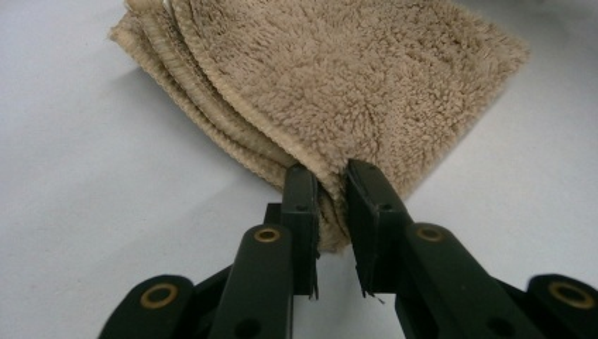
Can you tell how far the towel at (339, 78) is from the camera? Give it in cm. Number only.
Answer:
11.1
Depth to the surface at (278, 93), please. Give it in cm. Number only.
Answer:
10.2
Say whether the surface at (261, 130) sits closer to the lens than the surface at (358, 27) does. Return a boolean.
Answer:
True
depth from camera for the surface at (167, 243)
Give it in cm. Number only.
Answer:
10.1
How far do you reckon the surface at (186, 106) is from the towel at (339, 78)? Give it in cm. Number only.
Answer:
5.4
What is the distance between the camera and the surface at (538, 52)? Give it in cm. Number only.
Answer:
16.6
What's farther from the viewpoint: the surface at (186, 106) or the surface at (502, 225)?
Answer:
surface at (502, 225)
